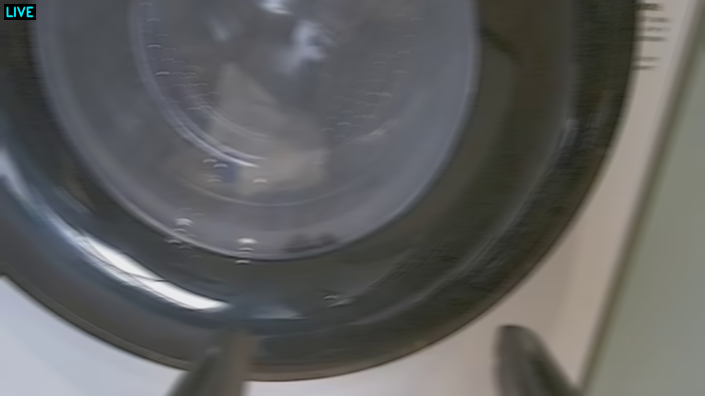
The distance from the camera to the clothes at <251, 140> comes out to 49.3 centimeters.
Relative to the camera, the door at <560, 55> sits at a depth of 42.0 centimeters.
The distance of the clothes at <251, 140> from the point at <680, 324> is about 42.1 centimeters.
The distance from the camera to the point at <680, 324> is 57.8 centimeters.
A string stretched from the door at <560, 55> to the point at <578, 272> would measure 20.7 centimeters.
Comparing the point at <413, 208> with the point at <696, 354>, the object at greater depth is the point at <696, 354>.
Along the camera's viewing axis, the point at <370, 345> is 50.7 centimeters out.
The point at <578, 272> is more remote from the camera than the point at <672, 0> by 10.3 centimeters.
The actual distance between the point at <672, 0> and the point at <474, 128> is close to 16.0 centimeters.
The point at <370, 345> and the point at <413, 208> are 11.6 centimeters apart.
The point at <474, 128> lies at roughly 45.3 centimeters from the camera.
